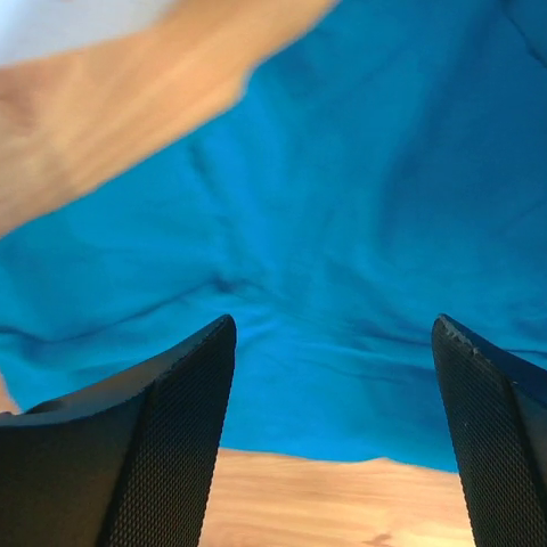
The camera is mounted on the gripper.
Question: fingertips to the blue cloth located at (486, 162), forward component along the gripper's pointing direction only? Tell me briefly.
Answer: 56 millimeters ahead.

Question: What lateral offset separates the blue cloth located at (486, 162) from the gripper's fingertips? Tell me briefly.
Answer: 56 millimeters to the right.

